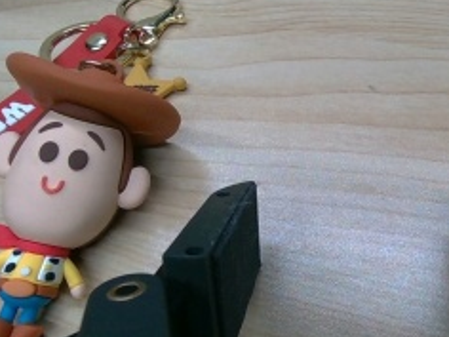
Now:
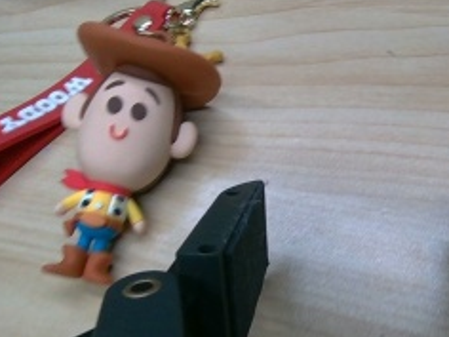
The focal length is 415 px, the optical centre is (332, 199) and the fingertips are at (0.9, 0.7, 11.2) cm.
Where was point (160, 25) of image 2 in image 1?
[116, 46]
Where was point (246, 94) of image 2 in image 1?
[211, 129]
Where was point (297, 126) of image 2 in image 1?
[267, 171]
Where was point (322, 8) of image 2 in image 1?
[299, 32]
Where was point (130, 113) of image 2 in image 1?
[68, 162]
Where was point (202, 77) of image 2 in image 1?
[156, 117]
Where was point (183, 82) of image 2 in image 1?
[134, 123]
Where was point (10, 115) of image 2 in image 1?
out of view
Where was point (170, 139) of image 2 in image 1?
[117, 188]
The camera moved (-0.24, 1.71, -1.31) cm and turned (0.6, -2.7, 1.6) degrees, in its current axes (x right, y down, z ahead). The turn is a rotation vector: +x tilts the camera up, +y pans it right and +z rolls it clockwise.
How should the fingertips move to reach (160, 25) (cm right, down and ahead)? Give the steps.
Match in image 1: (116, 46)
Lens distortion: small
Corrected for the turn = (116, 46) rotated by (-0.6, 2.7, -1.6) degrees = (137, 60)
Disparity in y = 60 - 25 = 35 px
Pixels from centre = 60 - 199 = -139 px
Depth = (focal length * move down - pixels from centre * move ahead) / disparity = (415 * 1.71 - (-139) * (-1.31)) / 35 = (709.65 - 182.09) / 35 = 527.56 / 35 = 15.1 cm
Right of the camera = (x - centre x) * depth / focal length = (160 - 332) * 15.1 / 415 = -6.3 cm
Down from the camera = (y - centre y) * depth / focal length = (25 - 199) * 15.1 / 415 = -6.3 cm
Offset = (right, down, depth) - fingertips = (-6.3, -6.3, 15.1) - (0.9, 0.7, 11.2) = (-7.2, -7.0, 3.9) cm
Between the fingers? no
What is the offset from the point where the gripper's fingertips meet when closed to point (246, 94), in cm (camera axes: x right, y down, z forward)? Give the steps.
Match in image 1: (211, 129)
Lens distortion: small
Corrected for the turn = (211, 129) rotated by (-0.6, 2.7, -1.6) degrees = (230, 137)
Disparity in y = 137 - 94 = 43 px
Pixels from centre = 137 - 199 = -62 px
Depth = (focal length * move down - pixels from centre * move ahead) / disparity = (415 * 1.71 - (-62) * (-1.31)) / 43 = (709.65 - 81.22) / 43 = 628.43 / 43 = 14.6 cm
Right of the camera = (x - centre x) * depth / focal length = (246 - 332) * 14.6 / 415 = -3.0 cm
Down from the camera = (y - centre y) * depth / focal length = (94 - 199) * 14.6 / 415 = -3.7 cm
Offset = (right, down, depth) - fingertips = (-3.0, -3.7, 14.6) - (0.9, 0.7, 11.2) = (-3.9, -4.4, 3.4) cm
Between the fingers? no
